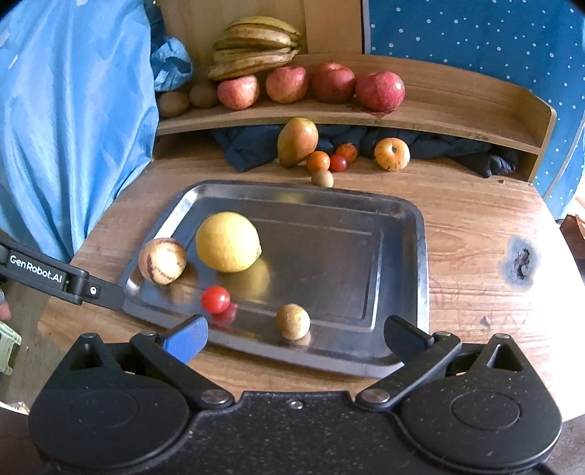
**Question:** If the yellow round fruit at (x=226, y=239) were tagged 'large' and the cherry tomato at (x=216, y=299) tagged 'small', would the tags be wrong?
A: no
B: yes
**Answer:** A: no

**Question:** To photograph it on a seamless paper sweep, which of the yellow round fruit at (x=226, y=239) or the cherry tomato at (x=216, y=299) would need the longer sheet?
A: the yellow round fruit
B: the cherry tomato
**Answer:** A: the yellow round fruit

